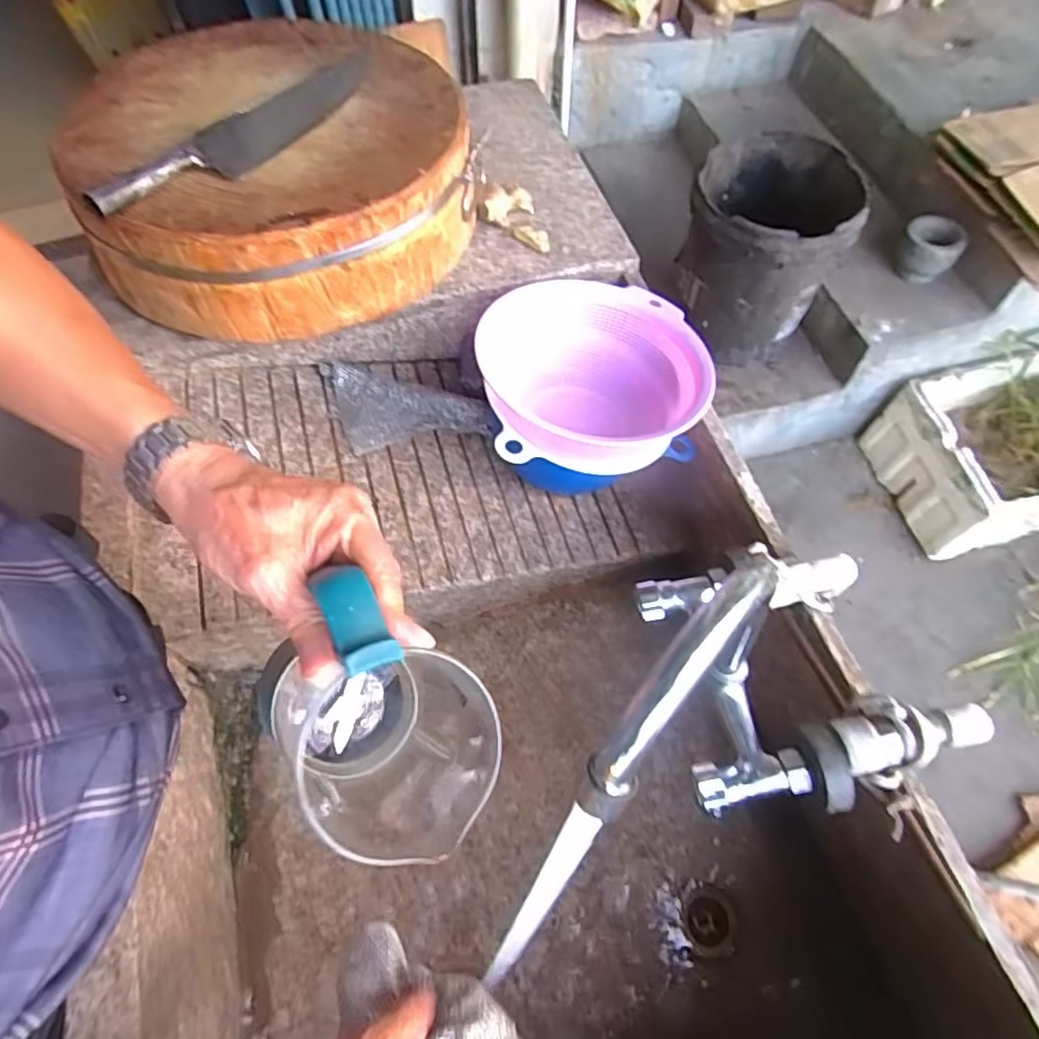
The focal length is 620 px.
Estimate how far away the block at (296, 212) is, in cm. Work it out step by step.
Edges: (54, 170), (477, 170)
Real size ≈ 44.6 cm
Size in the image = 477 − 54 = 423 px
Distance = focal length × real size / size in the image = 620 × 44.6 / 423 = 65.4 cm
